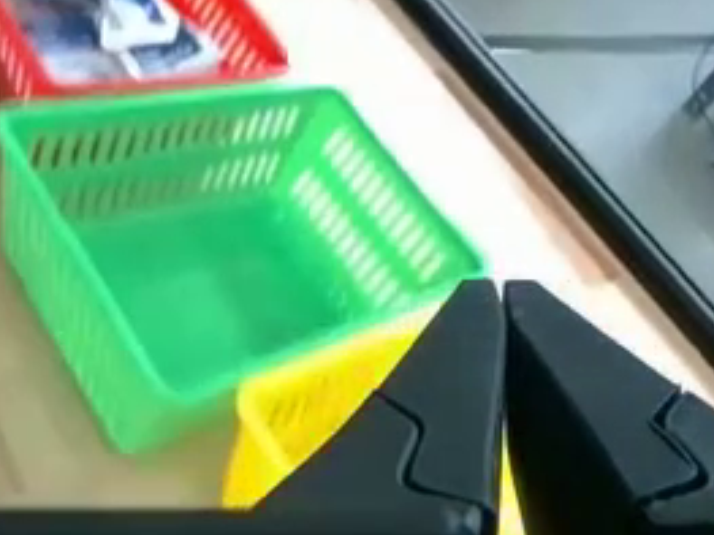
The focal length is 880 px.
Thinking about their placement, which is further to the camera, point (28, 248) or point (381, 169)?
point (381, 169)

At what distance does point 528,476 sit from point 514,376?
0.01m

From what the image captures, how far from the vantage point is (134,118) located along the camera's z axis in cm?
31.2

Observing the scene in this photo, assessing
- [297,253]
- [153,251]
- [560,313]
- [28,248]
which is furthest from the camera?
[297,253]

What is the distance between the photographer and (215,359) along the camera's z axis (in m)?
0.33

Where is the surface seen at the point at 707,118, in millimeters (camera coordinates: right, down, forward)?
(1275, -541, 3076)

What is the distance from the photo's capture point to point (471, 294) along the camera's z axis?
100 millimetres

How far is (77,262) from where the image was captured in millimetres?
256

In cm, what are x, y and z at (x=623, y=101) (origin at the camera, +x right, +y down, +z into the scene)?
(88.6, -55.0, 283.7)

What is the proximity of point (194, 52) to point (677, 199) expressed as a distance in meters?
2.42

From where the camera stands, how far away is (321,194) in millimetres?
384

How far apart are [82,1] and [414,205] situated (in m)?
0.16

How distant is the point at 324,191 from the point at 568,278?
0.513 feet

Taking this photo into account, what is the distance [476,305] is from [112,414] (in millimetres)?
203

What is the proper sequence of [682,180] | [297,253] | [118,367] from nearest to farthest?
[118,367] → [297,253] → [682,180]

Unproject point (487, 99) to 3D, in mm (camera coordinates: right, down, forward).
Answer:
(83, -107, 546)

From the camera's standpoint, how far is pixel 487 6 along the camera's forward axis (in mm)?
2795

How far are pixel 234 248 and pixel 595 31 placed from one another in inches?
119.47

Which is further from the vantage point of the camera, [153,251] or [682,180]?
[682,180]

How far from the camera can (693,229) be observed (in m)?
2.50

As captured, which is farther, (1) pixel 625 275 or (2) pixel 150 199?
(1) pixel 625 275

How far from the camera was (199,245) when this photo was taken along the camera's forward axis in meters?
0.36

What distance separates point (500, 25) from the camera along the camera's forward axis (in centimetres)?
275.9
